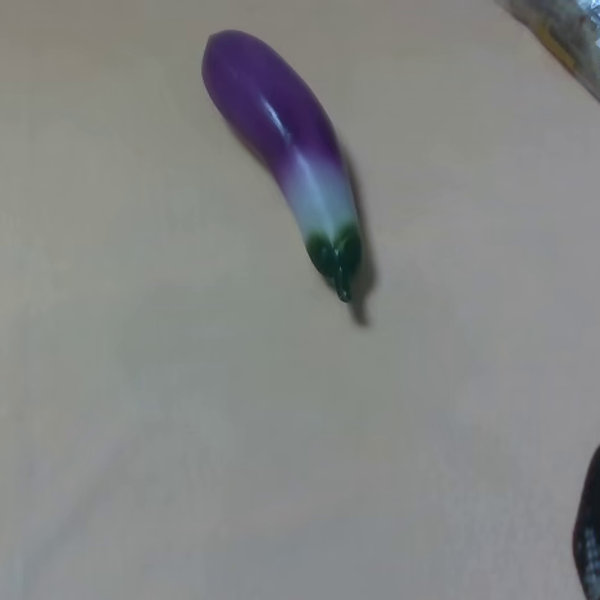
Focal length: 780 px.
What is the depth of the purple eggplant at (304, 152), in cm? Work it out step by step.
True span: about 3.7 cm
Edge pixels: (273, 172), (334, 134)
Apparent span = sqrt((334 - 273)^2 + (172 - 134)^2) = 72 px
Distance = focal length * true span / apparent span = 780 * 3.7 / 72 = 40.1 cm
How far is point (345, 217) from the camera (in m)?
0.375
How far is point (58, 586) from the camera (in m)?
0.316
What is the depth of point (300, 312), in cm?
38.6
